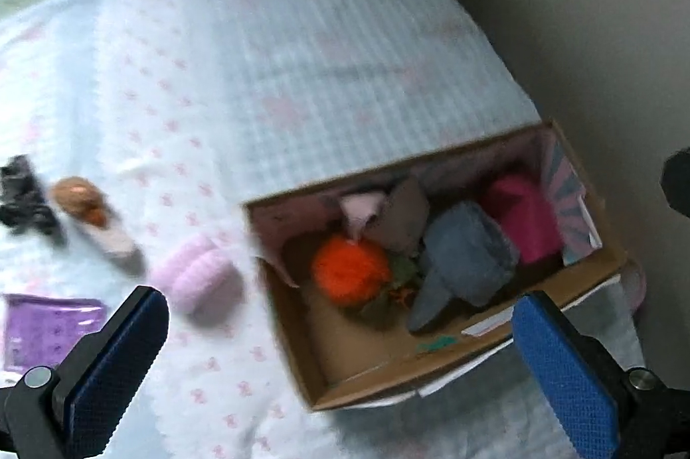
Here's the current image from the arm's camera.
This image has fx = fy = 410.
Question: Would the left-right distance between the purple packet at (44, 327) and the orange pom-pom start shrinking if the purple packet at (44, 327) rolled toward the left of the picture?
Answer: no

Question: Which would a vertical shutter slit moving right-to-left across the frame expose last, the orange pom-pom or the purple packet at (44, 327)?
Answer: the purple packet

